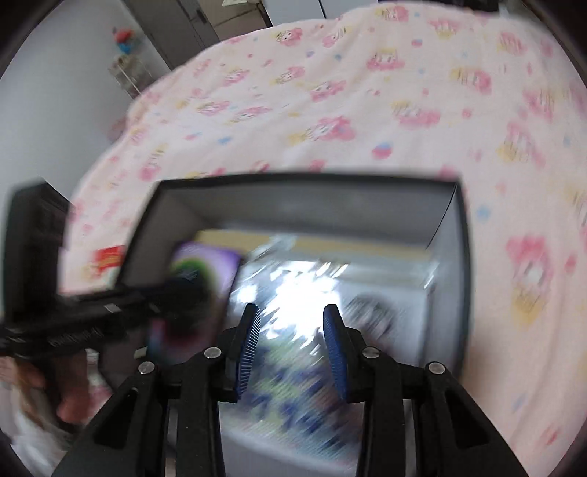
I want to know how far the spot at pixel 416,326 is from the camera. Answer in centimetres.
about 14.5 centimetres
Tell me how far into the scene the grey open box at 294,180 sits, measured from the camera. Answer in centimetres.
about 16.7 centimetres
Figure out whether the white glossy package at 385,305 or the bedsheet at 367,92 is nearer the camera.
the white glossy package
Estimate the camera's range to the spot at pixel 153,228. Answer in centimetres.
about 22.3 centimetres
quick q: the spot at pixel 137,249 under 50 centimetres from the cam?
yes
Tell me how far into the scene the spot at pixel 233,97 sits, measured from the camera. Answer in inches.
about 18.5 inches
